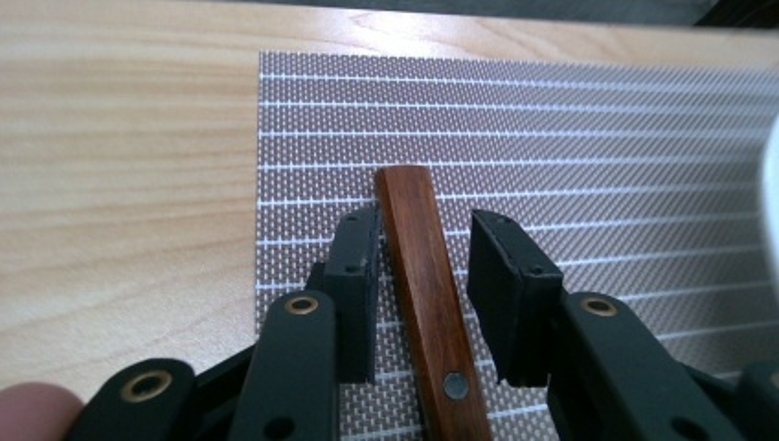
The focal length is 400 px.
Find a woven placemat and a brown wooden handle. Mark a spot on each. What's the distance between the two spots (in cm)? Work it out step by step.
Woven placemat: pixel (607, 151), depth ≈ 15.2 cm
Brown wooden handle: pixel (441, 357), depth ≈ 8.3 cm
Gap across the image ≈ 9.1 cm
Depth gap = 15.2 − 8.3 = 6.9 cm
Straight-line distance = √(gap across the image² + depth gap²) = √(9.1² + 6.9²) = 11.4 cm
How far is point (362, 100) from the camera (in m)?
0.14
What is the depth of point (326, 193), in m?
0.12
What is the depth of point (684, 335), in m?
0.12
